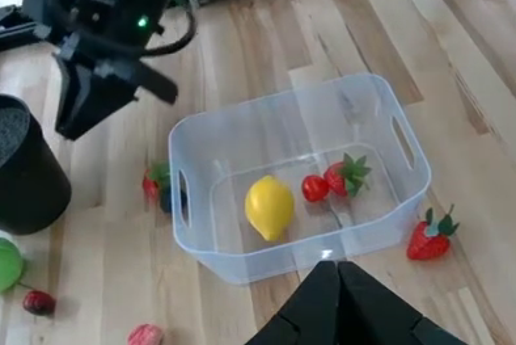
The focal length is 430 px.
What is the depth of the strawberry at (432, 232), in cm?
34.1
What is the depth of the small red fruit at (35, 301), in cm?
36.1
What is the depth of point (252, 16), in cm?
57.0
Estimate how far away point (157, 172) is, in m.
0.413
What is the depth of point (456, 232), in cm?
36.4
